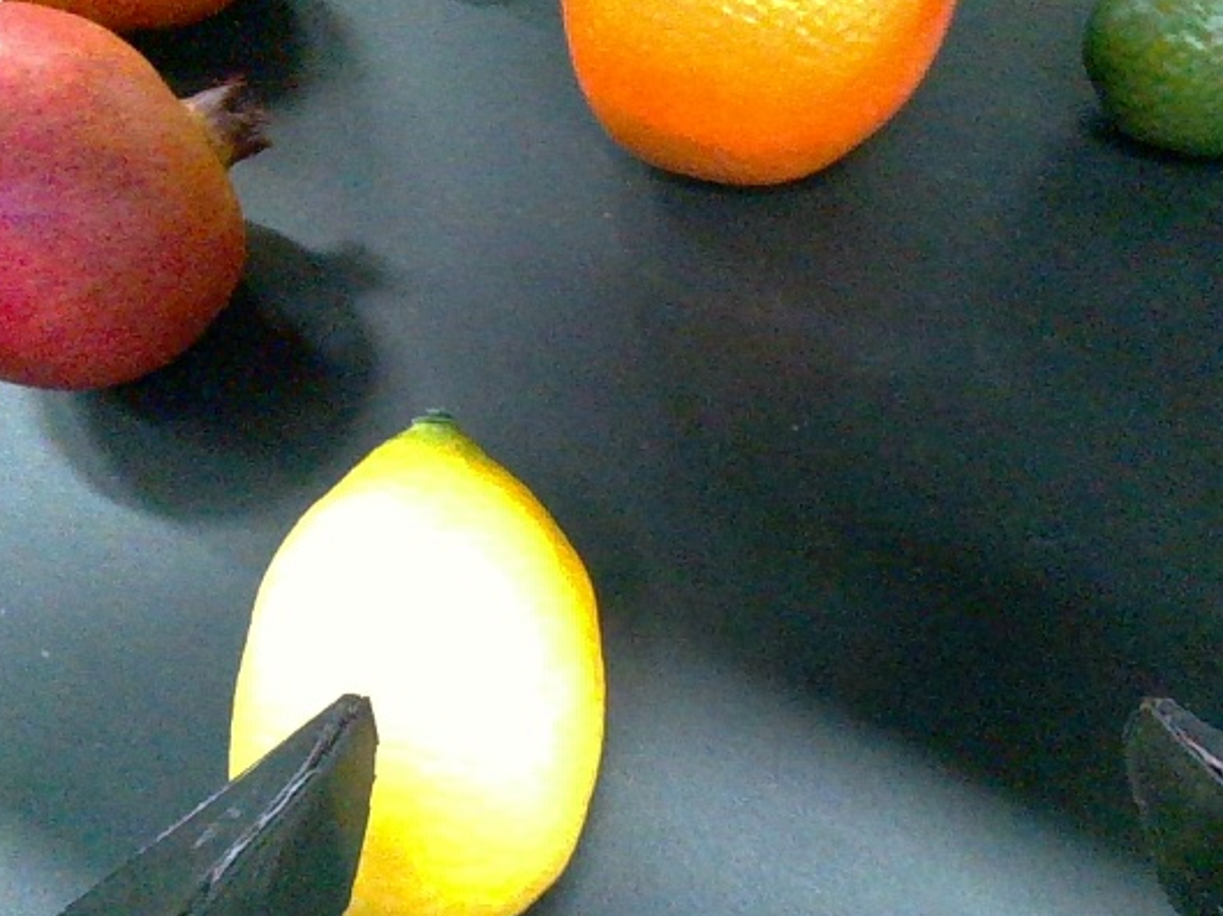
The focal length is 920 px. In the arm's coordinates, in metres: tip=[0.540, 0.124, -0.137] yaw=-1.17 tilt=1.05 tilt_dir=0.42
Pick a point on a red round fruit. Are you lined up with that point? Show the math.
Red round fruit: pixel (84, 213)
Spot straight below the gripper: (711, 869)
Error right in the picture ≈ -0.123 m
Error up in the picture ≈ 0.109 m
Picture right, in the arm's axes = (cos(yaw), sin(yaw)) = (cos(-1.17), sin(-1.17)) = (0.390, -0.921)
Picture up, in the arm's axes = (-sin(yaw), cos(yaw)) = (0.921, 0.390)
Move = error right × picture right + error up × picture up = -0.123 × (0.390, -0.921) + 0.109 × (0.921, 0.390) = (0.052, 0.156) m
Target = tip + move = (0.540, 0.124) + (0.052, 0.156) = (0.592, 0.280) m
Distance to move = √(0.052² + 0.156²) = 0.164 m
Lined up (within 0.02 m)? 0.164 ≥ 0.02, so no
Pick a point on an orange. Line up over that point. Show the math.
Orange: pixel (743, 72)
Spot straight below the gripper: (711, 869)
Error right in the picture ≈ 0.005 m
Error up in the picture ≈ 0.148 m
Picture right, in the arm's axes = (cos(yaw), sin(yaw)) = (cos(-1.17), sin(-1.17)) = (0.390, -0.921)
Picture up, in the arm's axes = (-sin(yaw), cos(yaw)) = (0.921, 0.390)
Move = error right × picture right + error up × picture up = 0.005 × (0.390, -0.921) + 0.148 × (0.921, 0.390) = (0.138, 0.053) m
Target = tip + move = (0.540, 0.124) + (0.138, 0.053) = (0.678, 0.177) m
Distance to move = √(0.138² + 0.053²) = 0.148 m
Lined up already (within 0.02 m)? 0.148 ≥ 0.02, so no
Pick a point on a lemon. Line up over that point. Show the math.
Lemon: pixel (428, 593)
Spot straight below the gripper: (711, 869)
Error right in the picture ≈ -0.044 m
Error up in the picture ≈ 0.029 m
Picture right, in the arm's axes = (cos(yaw), sin(yaw)) = (cos(-1.17), sin(-1.17)) = (0.390, -0.921)
Picture up, in the arm's axes = (-sin(yaw), cos(yaw)) = (0.921, 0.390)
Move = error right × picture right + error up × picture up = -0.044 × (0.390, -0.921) + 0.029 × (0.921, 0.390) = (0.010, 0.052) m
Target = tip + move = (0.540, 0.124) + (0.010, 0.052) = (0.550, 0.176) m
Distance to move = √(0.010² + 0.052²) = 0.053 m
Lined up already (within 0.02 m)? 0.053 ≥ 0.02, so no
